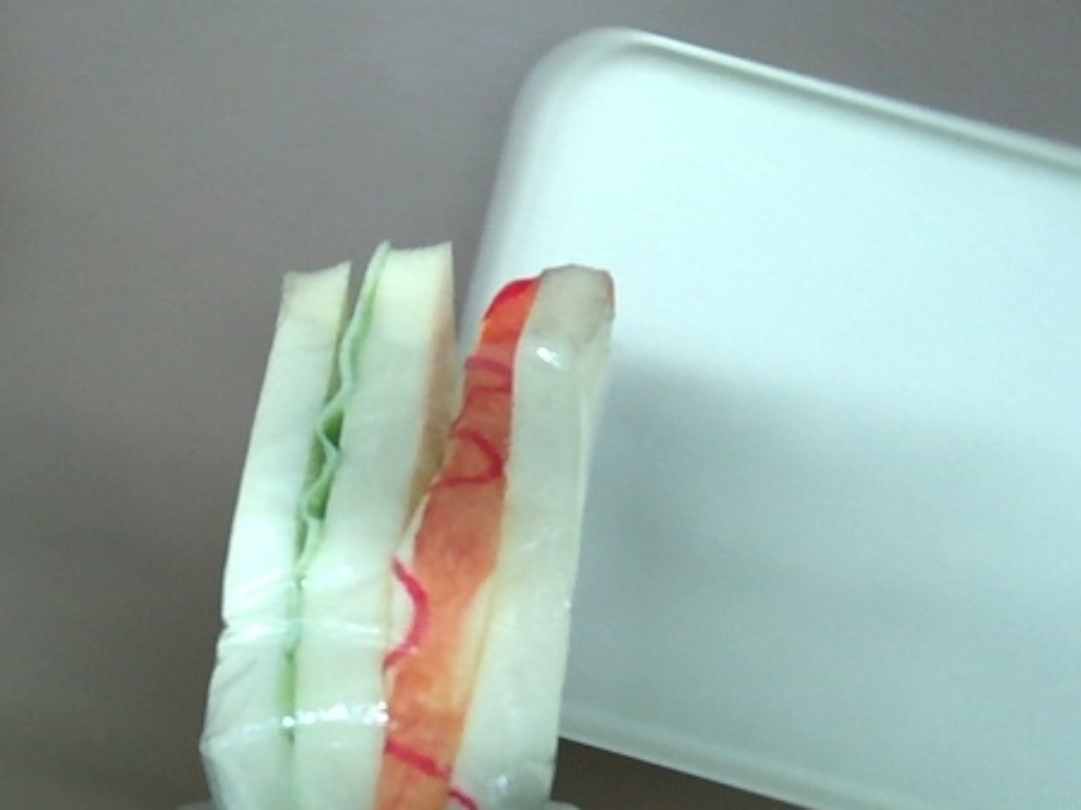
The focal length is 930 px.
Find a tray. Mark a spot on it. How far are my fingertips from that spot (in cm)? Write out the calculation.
Where the fingertips would meet: pixel (397, 758), depth ≈ 16.3 cm
Tray: pixel (895, 473), depth ≈ 34.8 cm
Forward = object depth - fingertip depth = 34.8 - 16.3 = 18.5 cm
Right of the fingertips ≈ 17.3 cm
Down from the fingertips ≈ -4.8 cm
Distance = √(forward² + right² + down²) = √(18.5² + 17.3² + (-4.8)²) = 25.8 cm
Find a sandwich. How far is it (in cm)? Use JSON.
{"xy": [403, 638], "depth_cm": 10.8}
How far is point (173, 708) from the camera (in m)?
0.415
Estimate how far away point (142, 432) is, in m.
0.378
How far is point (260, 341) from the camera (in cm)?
36.2
